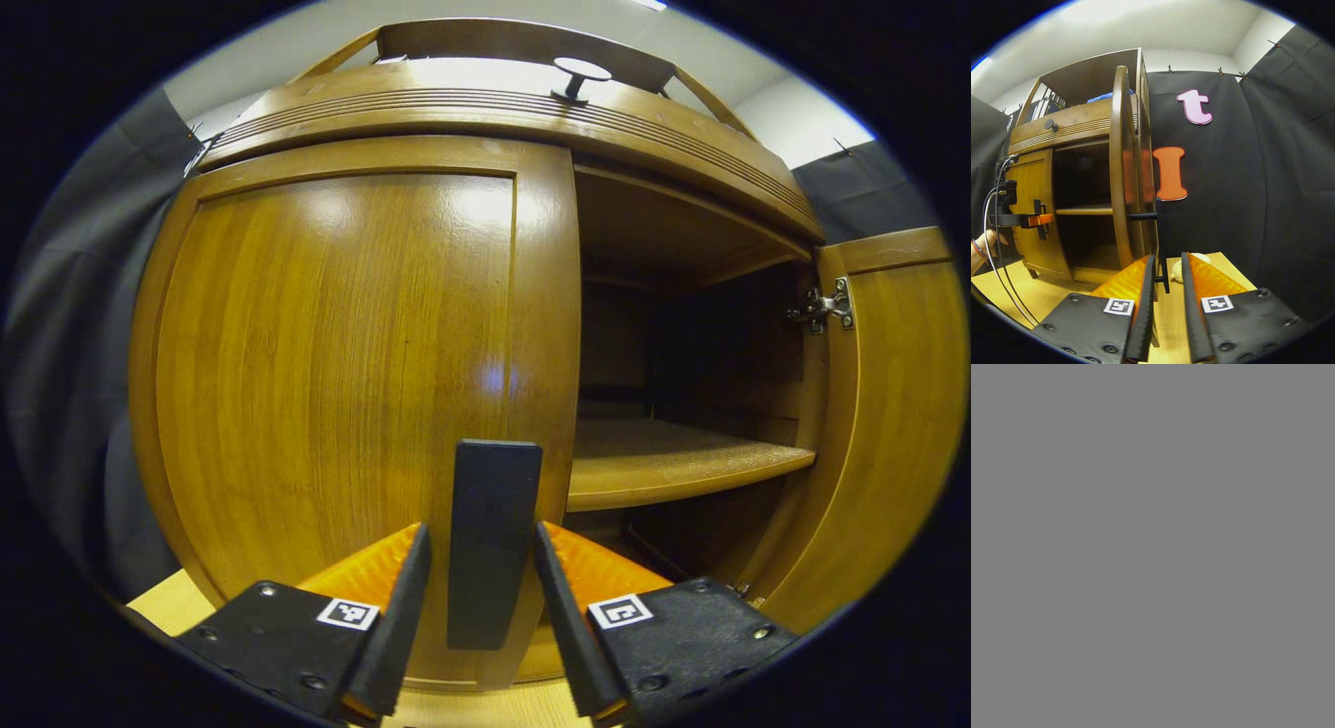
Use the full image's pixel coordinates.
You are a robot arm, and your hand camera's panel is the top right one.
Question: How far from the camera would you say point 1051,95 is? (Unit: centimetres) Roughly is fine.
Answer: 75 cm

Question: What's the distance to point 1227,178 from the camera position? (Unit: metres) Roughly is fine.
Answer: 0.84 m

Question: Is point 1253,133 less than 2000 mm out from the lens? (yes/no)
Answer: yes

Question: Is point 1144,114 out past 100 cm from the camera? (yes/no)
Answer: no

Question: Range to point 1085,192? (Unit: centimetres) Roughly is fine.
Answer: 79 cm

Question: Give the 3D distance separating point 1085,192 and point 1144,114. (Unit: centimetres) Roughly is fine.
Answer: 52 cm

